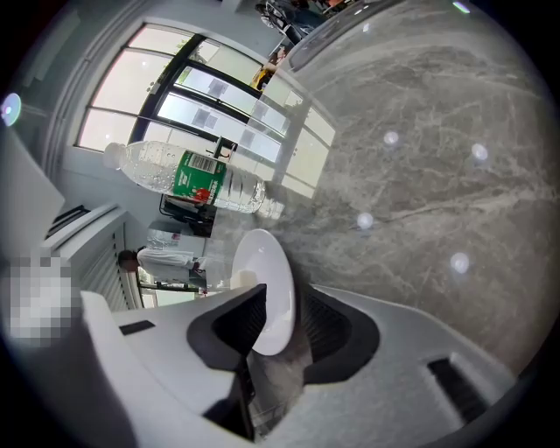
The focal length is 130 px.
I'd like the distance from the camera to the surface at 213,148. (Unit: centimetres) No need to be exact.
273
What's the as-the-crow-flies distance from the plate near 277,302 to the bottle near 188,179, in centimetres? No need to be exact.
17
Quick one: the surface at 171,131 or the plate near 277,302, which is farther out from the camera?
surface at 171,131
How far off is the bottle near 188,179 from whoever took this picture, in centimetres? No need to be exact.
14
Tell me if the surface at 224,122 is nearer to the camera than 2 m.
No
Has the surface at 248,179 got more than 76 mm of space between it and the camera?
Yes
